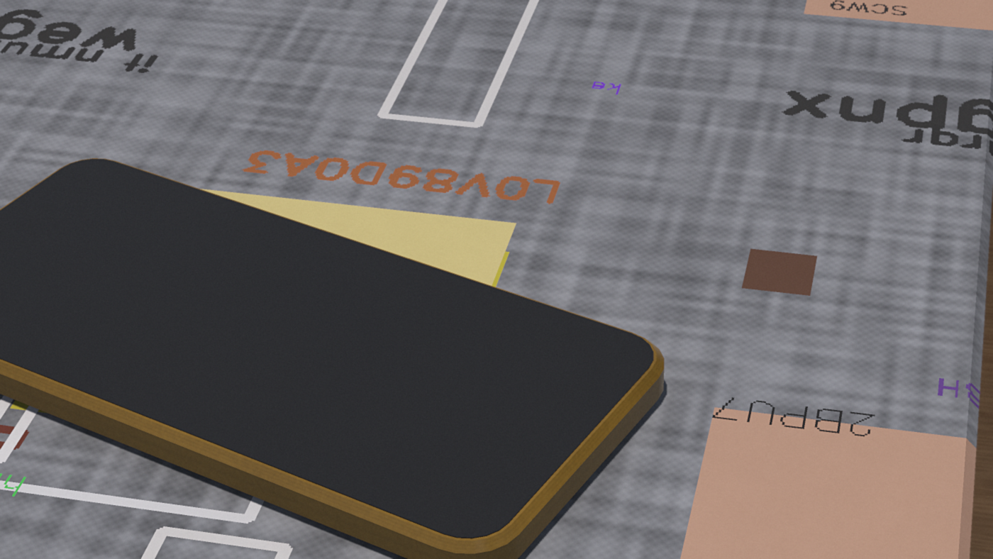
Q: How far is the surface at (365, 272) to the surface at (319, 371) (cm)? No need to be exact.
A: About 3 centimetres.
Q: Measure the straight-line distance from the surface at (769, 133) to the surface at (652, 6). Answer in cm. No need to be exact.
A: ~7 centimetres
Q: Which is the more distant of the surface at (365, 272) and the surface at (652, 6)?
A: The surface at (652, 6) is deeper.
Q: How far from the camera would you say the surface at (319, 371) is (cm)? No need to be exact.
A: It's roughly 39 centimetres from the lens.
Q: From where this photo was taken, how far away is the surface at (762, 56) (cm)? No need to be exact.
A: Around 51 centimetres.
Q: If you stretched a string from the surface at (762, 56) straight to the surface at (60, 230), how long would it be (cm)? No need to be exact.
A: Close to 17 centimetres.
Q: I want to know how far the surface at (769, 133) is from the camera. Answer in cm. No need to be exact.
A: About 48 centimetres from the camera.
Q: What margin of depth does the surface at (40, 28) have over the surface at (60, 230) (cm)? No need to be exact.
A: 9 centimetres behind.
